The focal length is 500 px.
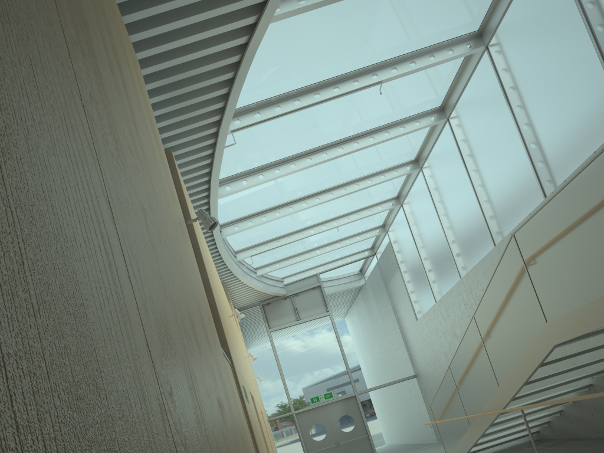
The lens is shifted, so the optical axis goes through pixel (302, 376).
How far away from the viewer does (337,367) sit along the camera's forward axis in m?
15.3

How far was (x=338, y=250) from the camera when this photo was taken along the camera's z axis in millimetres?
14866

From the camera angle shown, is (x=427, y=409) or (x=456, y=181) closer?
(x=456, y=181)

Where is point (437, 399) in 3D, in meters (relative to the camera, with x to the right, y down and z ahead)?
(2.48, 0.41, 9.17)

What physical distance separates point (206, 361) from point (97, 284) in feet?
4.30

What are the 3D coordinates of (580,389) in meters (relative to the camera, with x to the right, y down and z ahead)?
(3.98, 0.19, 7.17)

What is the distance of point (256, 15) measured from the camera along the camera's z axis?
4.92 m

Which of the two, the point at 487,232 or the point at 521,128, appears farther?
the point at 487,232

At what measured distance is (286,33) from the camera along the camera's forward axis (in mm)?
5964

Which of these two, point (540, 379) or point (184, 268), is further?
point (540, 379)

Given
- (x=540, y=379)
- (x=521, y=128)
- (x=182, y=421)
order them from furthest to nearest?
(x=521, y=128) > (x=540, y=379) > (x=182, y=421)

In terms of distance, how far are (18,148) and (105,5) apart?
2.30 metres

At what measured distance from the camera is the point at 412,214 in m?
12.0

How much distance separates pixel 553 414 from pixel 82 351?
28.5 feet

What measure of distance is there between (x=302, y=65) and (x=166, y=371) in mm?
6842

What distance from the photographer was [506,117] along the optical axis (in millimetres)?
7388

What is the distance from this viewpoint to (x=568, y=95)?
6.08 metres

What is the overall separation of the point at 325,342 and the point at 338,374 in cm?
105

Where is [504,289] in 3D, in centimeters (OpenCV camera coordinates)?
(233, -100, 578)

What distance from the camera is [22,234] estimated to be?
53cm

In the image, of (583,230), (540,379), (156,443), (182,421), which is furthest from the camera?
(540,379)

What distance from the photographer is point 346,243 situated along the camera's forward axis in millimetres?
14022

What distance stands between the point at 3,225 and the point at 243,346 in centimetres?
1055
